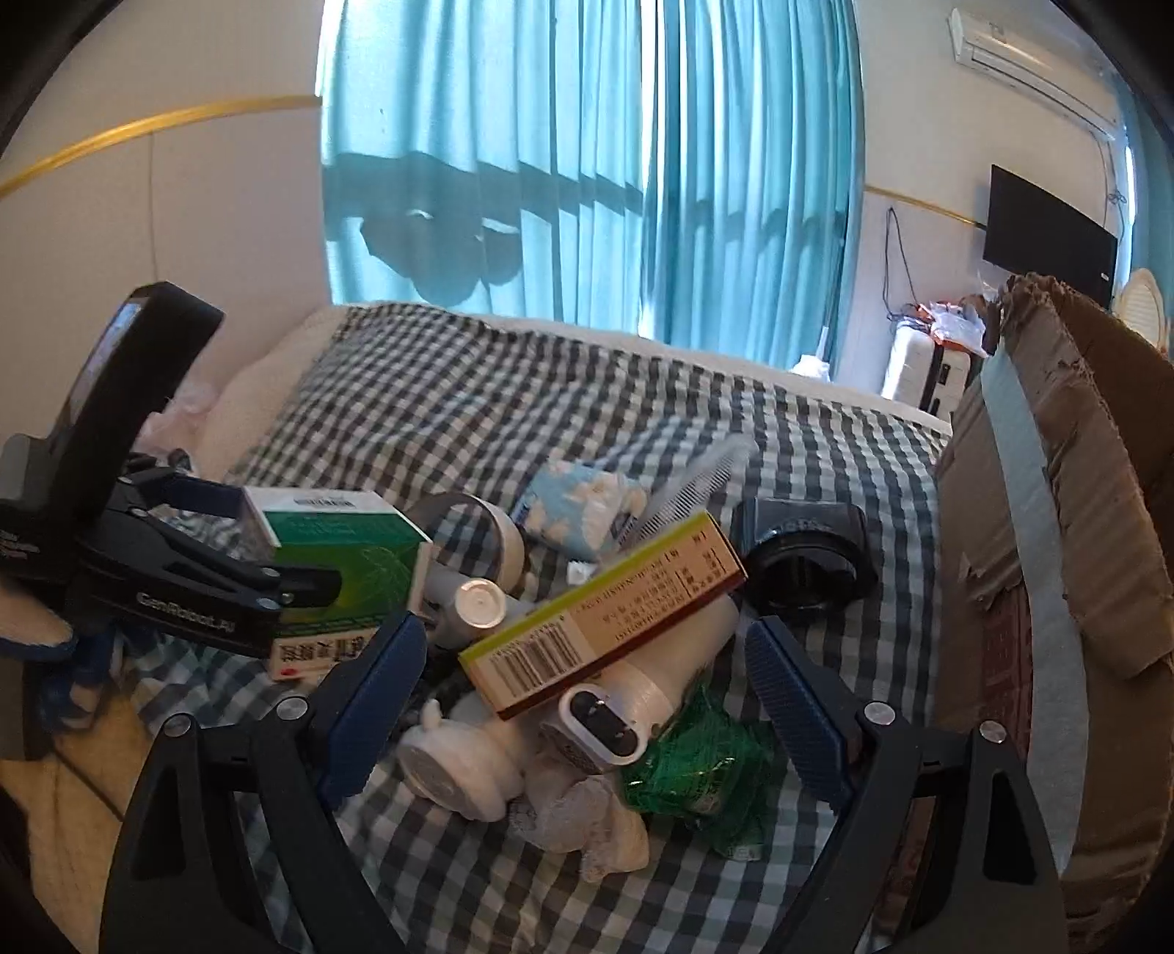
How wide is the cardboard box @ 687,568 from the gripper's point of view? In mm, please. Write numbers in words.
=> Twenty-nine millimetres
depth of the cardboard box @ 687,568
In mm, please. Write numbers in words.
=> One hundred fifty-nine millimetres
